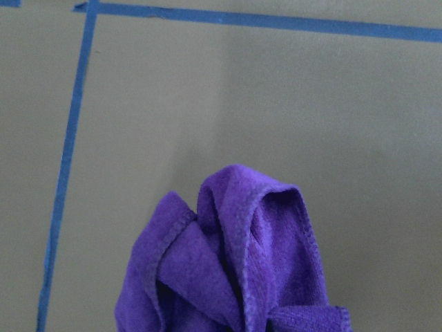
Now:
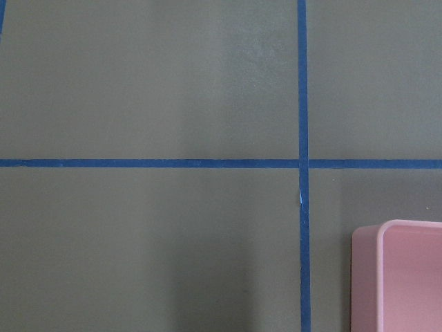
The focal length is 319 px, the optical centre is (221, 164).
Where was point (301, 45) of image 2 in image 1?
out of view
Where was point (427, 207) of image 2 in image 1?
out of view
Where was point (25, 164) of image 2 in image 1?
[163, 15]
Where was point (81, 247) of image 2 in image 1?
[243, 144]
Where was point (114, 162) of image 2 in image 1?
[304, 22]
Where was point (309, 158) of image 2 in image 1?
out of view
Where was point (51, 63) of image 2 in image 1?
out of view
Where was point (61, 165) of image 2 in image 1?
[218, 21]
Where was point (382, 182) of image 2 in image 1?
out of view
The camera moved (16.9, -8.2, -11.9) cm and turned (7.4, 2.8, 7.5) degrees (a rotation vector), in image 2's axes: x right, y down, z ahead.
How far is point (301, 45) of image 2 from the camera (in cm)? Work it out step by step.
Same point in image 1: out of view, so can't triangulate
Depth by eye: about 37.8 cm
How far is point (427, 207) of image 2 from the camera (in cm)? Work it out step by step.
Same point in image 1: out of view, so can't triangulate
Depth by eye: about 33.8 cm
